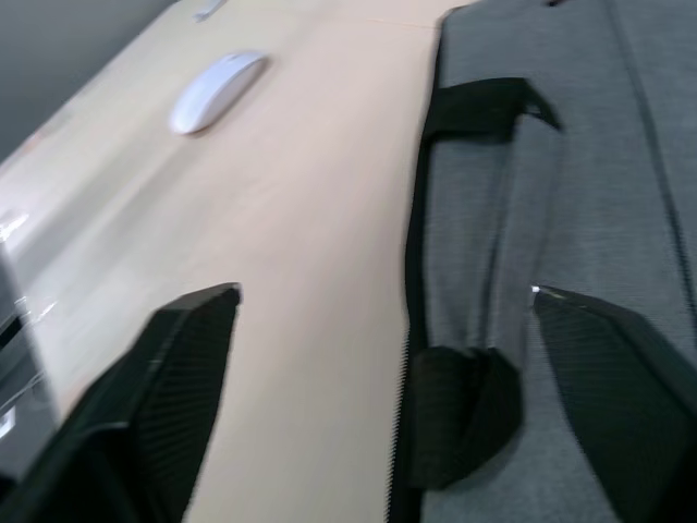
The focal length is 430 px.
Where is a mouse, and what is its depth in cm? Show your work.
Location: (218, 90)
Endpoints: (173, 132), (254, 51)
Size in the image = sqrt((254 - 173)^2 + (132 - 51)^2) = 115 px
Actual size ≈ 11.5 cm
Depth = focal length * actual size / size in the image = 430 * 11.5 / 115 = 43.0 cm
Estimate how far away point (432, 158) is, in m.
0.200
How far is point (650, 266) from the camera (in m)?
0.138
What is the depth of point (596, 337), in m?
0.076
